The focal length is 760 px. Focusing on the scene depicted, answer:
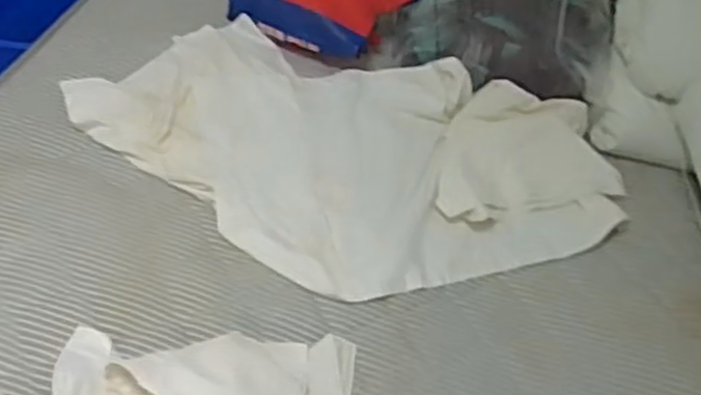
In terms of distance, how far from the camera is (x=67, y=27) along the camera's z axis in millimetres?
1432

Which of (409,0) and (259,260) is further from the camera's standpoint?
(409,0)

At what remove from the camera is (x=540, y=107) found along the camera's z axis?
57.96 inches

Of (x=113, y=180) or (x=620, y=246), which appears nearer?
(x=113, y=180)

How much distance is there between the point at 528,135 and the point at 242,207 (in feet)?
1.85

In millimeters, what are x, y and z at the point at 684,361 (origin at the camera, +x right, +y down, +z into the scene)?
(457, 223, 1173)

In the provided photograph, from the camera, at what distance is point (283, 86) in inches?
56.06

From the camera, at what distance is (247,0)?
4.955 feet

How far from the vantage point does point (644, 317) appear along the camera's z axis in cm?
121.8

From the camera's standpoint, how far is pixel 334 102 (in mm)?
1426

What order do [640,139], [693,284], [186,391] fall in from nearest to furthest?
[186,391], [693,284], [640,139]

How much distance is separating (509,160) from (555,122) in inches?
4.65

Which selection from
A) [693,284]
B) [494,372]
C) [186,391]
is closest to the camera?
[186,391]

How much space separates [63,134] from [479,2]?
31.33 inches

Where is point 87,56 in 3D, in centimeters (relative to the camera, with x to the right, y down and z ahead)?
(-49.1, -26.3, 136.5)

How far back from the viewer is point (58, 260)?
3.595 feet

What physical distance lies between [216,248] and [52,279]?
0.811 feet

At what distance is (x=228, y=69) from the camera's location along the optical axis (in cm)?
140.7

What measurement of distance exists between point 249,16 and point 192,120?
0.32m

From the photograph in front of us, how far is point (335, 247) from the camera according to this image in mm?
1224

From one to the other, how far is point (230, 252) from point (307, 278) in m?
0.12

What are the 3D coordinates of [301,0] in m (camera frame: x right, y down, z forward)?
(-0.096, -0.384, 1.470)
